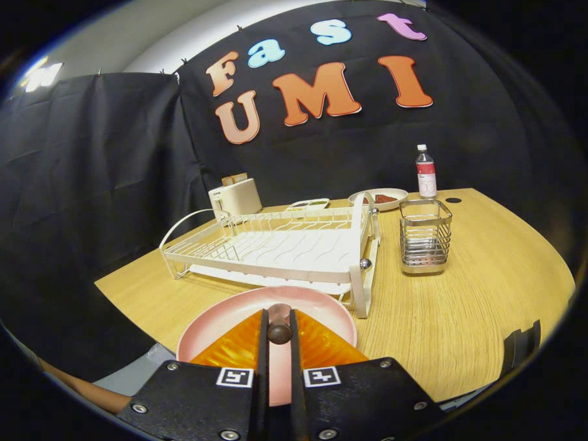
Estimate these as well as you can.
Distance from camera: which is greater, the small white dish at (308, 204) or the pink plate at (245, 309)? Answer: The small white dish.
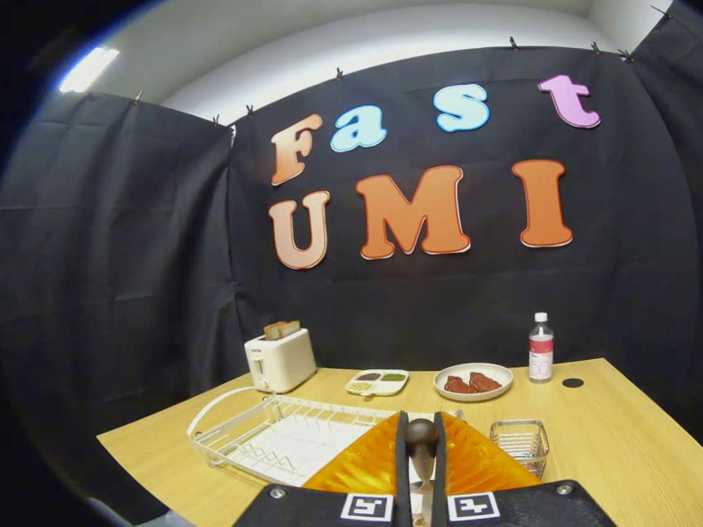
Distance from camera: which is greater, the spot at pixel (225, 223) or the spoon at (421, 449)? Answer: The spot at pixel (225, 223).
